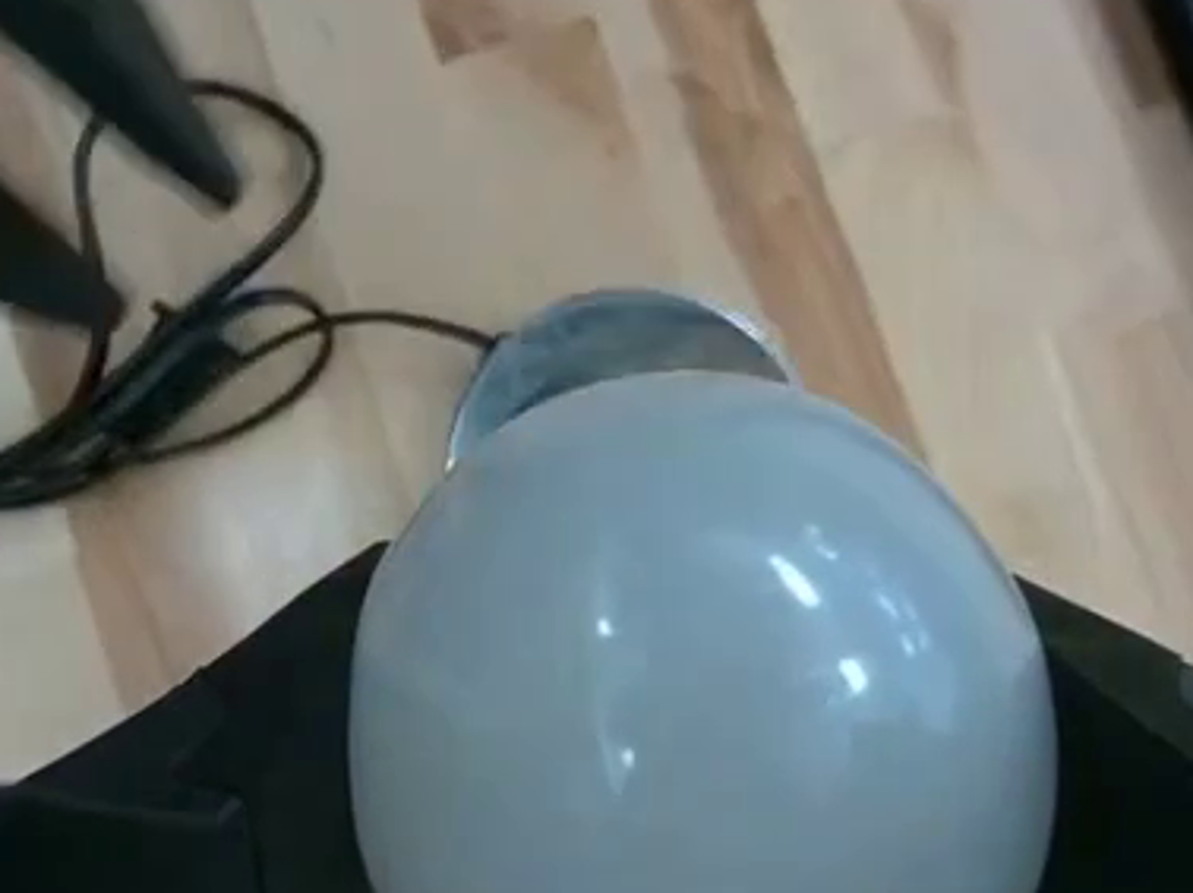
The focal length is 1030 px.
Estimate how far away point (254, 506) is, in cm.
28.4
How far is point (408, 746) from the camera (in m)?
0.073
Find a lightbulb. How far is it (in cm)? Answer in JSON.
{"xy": [699, 680], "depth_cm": 6.8}
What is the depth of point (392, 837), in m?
0.074
